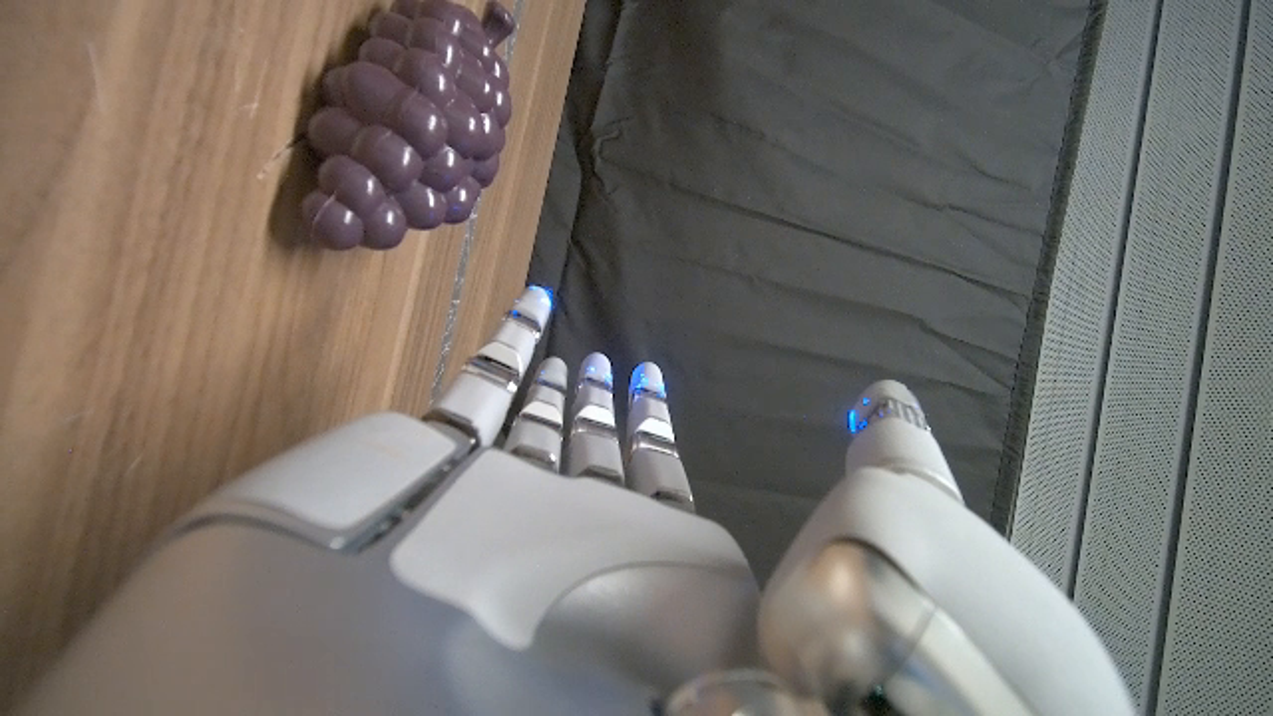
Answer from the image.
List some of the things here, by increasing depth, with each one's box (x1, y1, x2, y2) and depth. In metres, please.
1. purple plastic grape bunch: [302, 0, 513, 249], 0.161 m
2. black fabric sheet: [529, 0, 1088, 577], 0.674 m
3. gray perforated metal panel: [1010, 0, 1156, 591], 1.241 m

